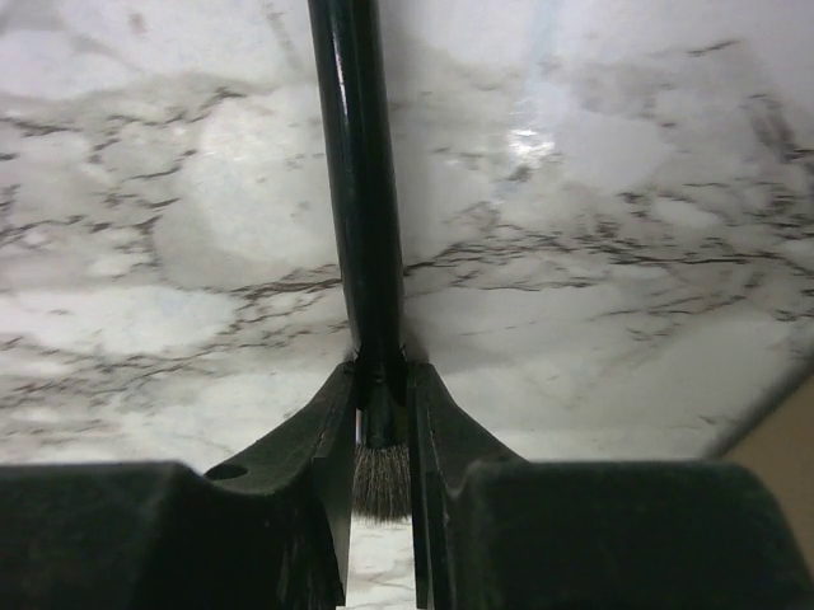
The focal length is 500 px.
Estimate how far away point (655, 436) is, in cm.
18.0
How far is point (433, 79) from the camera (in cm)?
9.8
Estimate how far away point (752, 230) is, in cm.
12.4
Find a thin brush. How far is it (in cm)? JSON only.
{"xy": [344, 24], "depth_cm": 8.5}
